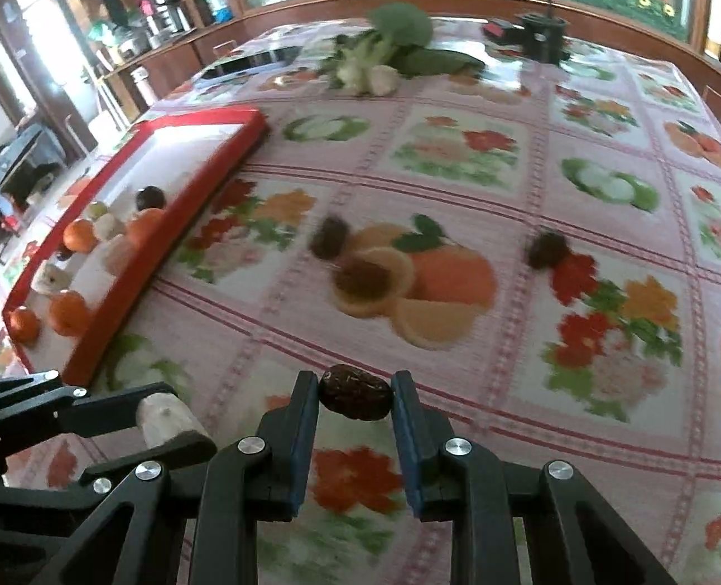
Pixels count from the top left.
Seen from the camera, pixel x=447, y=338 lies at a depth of 16.0 centimetres.
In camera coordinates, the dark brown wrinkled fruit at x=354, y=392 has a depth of 11.3 centimetres.
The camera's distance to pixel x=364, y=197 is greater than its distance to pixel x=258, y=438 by 14.0 centimetres.
